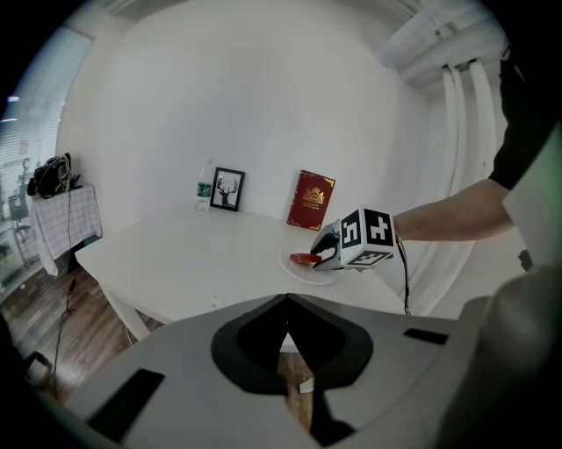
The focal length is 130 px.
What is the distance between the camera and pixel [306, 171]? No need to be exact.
591mm
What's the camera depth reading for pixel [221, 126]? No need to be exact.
538mm
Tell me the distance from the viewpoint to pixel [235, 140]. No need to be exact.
567mm
